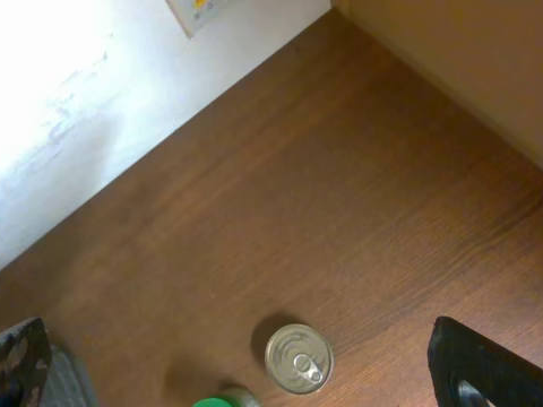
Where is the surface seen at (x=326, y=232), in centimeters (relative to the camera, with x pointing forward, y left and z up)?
(48.7, -7.1, -3.8)

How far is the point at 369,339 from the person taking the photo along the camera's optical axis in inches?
17.15

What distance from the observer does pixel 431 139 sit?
49.7cm

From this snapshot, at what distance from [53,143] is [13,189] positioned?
0.307 ft

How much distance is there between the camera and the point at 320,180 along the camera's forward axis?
51.2 centimetres

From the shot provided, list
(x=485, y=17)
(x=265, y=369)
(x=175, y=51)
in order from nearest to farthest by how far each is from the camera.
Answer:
(x=485, y=17) → (x=265, y=369) → (x=175, y=51)

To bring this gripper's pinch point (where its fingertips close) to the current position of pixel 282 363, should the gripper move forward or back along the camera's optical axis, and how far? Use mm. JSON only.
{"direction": "forward", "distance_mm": 323}

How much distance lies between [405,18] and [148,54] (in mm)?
337

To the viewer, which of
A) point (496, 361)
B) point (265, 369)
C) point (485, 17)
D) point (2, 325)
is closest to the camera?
point (496, 361)

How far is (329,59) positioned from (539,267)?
0.386 meters

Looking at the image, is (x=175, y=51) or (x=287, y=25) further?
(x=287, y=25)

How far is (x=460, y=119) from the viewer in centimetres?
49.7

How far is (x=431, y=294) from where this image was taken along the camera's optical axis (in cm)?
43.8

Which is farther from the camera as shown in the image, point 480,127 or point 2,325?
point 2,325

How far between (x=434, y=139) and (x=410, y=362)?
0.911 feet

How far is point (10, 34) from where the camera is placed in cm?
34.3

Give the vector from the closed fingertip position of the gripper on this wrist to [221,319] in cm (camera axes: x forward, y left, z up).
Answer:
(38.5, 5.9, -11.8)

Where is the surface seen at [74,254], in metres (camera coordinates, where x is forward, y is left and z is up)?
(0.560, 0.315, -0.082)

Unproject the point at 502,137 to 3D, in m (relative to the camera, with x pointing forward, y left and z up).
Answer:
(0.477, -0.287, 0.082)

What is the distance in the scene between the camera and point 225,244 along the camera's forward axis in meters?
0.511

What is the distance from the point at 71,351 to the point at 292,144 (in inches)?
17.28

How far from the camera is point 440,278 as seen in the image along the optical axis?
0.441 meters

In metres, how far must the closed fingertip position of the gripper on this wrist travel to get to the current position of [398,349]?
0.387

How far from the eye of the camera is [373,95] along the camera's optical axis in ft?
1.757

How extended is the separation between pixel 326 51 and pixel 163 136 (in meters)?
0.290

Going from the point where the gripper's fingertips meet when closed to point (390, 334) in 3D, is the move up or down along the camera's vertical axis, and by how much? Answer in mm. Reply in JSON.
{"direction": "down", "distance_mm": 116}
